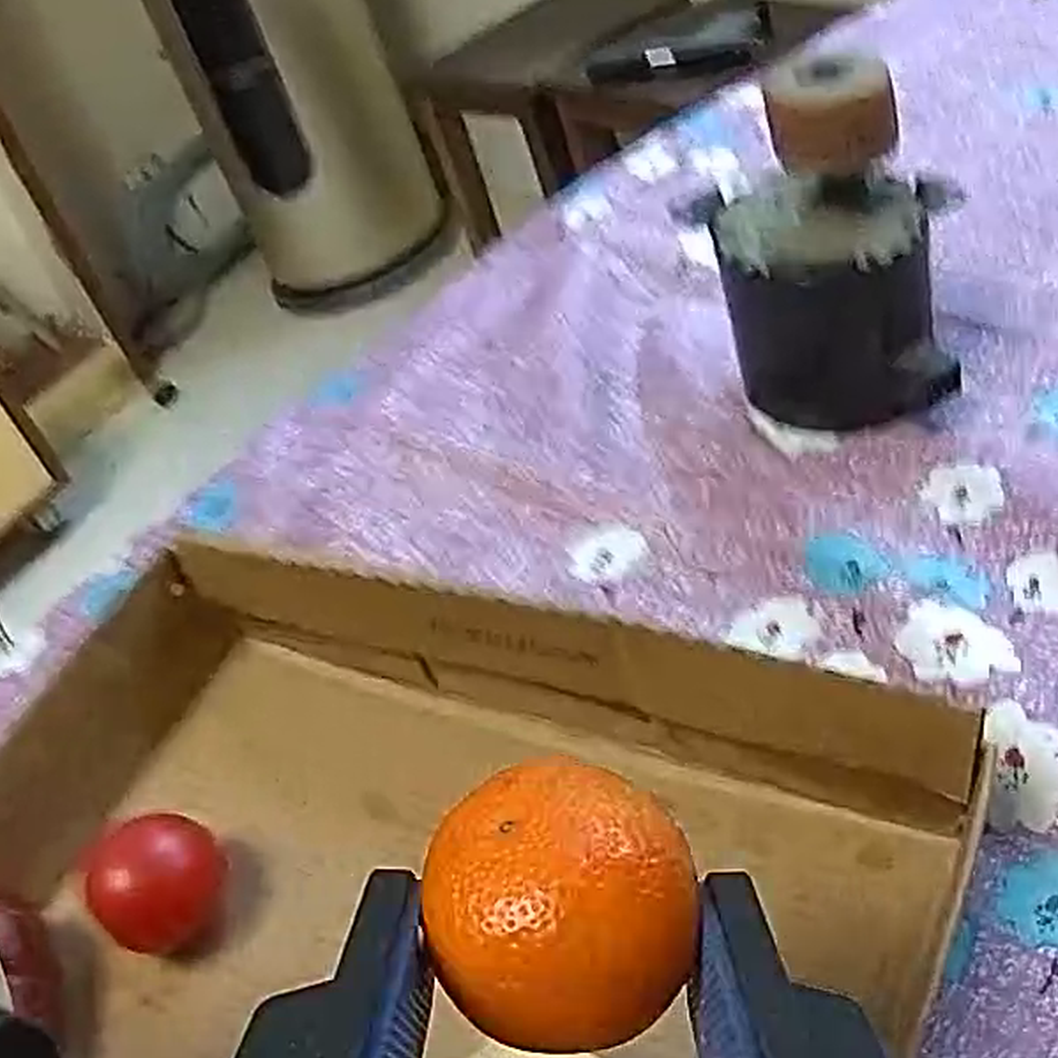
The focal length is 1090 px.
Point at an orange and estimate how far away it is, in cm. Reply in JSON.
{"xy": [557, 876], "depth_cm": 10.7}
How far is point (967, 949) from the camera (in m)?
0.186
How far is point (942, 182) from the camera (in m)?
0.252
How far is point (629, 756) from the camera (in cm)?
23.1
